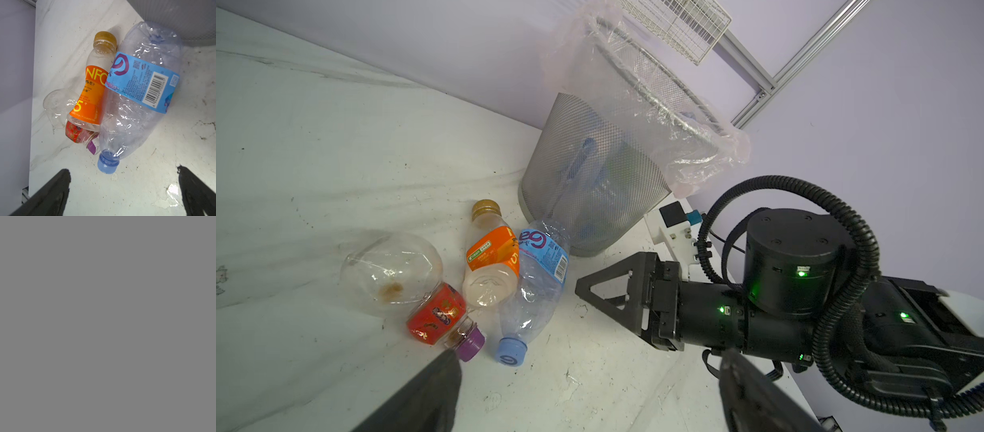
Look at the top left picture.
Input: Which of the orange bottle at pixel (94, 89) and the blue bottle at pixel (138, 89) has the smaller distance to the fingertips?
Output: the blue bottle
